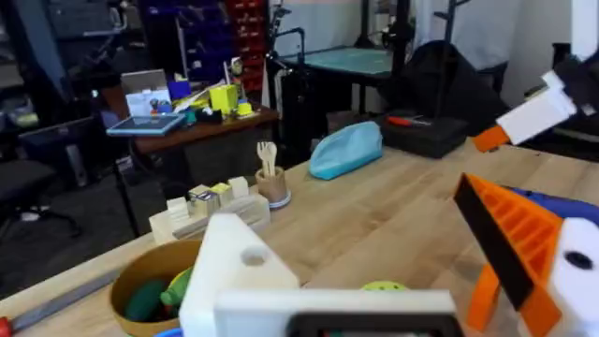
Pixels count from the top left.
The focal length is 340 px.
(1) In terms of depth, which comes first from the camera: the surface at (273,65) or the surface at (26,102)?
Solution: The surface at (273,65).
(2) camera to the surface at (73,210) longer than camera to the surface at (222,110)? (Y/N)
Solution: Y.
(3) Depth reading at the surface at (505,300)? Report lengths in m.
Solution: 0.45 m.
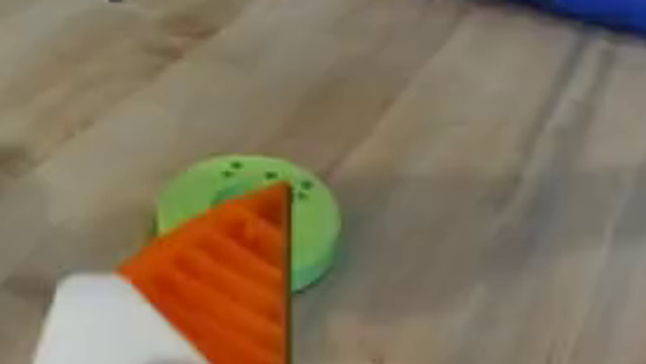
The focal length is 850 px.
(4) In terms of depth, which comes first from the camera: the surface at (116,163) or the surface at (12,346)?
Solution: The surface at (12,346).
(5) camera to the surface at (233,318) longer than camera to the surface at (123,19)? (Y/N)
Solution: N.
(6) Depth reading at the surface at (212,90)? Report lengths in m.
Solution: 0.52 m.
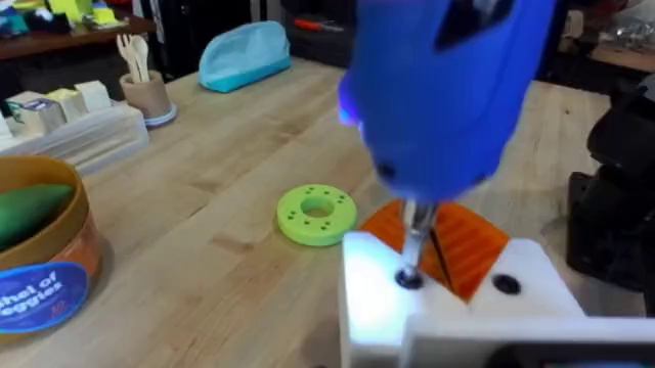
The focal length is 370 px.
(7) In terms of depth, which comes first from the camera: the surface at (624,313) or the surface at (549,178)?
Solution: The surface at (624,313).
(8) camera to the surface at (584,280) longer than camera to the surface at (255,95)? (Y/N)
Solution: N.
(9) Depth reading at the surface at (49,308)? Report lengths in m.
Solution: 0.28 m.
